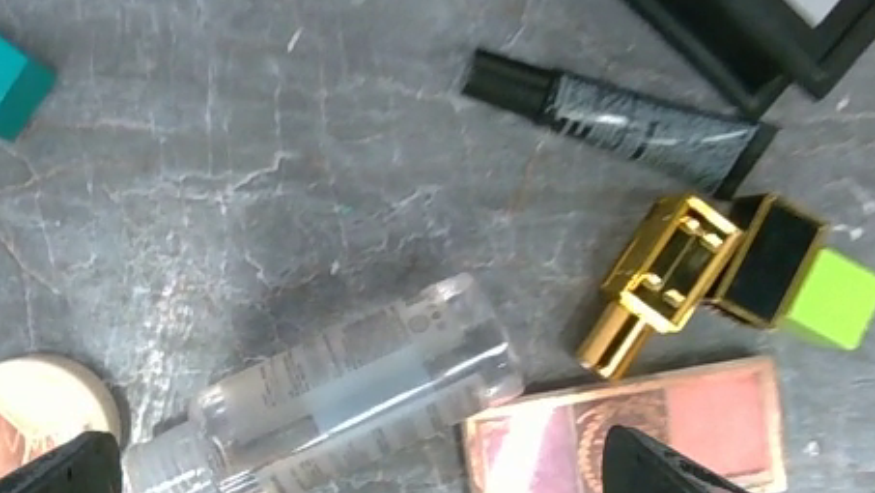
How much do the fingers need to go left or right to get in line with the gold lipstick located at column 682, row 246? A rough figure will do. Write numbers in words. Answer: Ten centimetres right.
What advance is still needed to bring the fingertips level with the gold lipstick located at column 682, row 246? A rough figure will do. Write numbers in words. Answer: Ten centimetres.
